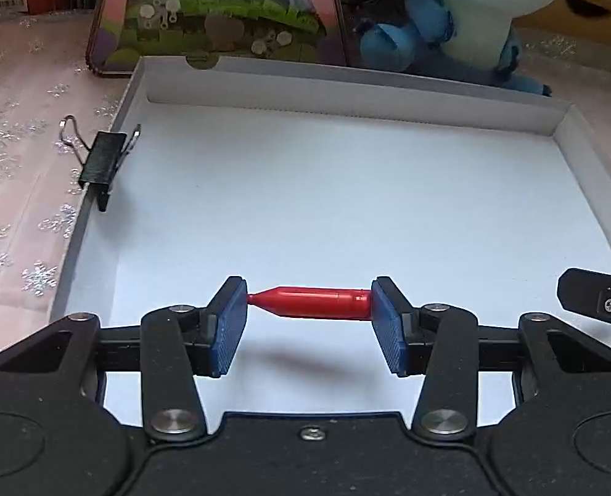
(1) How far does pixel column 560, row 7 lie from the point of view of this shot (inches)? Roughly is fine. Answer in JSON.
Solution: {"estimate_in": 14}
(2) Say whether pixel column 129, row 390 sits closer to the lens than pixel column 204, row 88 does. Answer in JSON.
Solution: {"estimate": true}
(3) Give the depth of pixel column 136, row 315 relative to the camera. [inches] Roughly is fine. Answer in JSON.
Solution: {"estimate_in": 7}
(4) Guess how far the red peg @ column 312, row 303 is from the lens. [inches] Roughly is fine. Answer in JSON.
Solution: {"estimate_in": 6}
(5) Of pixel column 185, row 211 and the white tray @ column 605, row 183, which sits deeper in the scene? Answer in JSON.
Solution: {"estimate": "white tray @ column 605, row 183"}
(6) How far apart are the white tray @ column 605, row 183 and pixel column 204, row 88 in real space, point to point (inches)? Roughly is fine. Answer in JSON.
Solution: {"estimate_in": 10}
